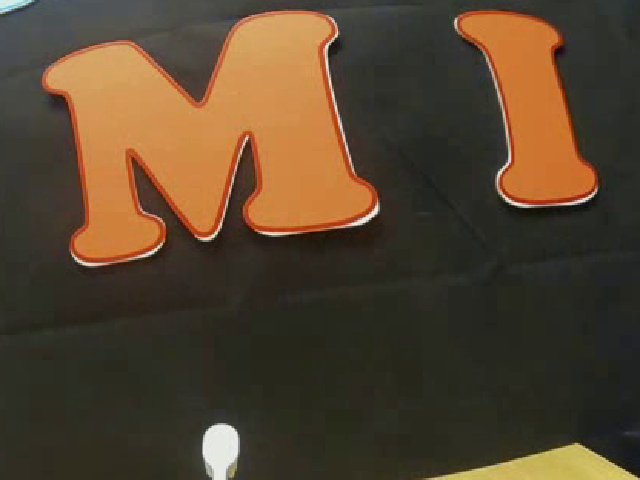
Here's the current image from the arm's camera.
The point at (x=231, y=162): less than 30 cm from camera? no
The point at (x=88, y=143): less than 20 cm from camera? no
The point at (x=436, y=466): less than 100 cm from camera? yes
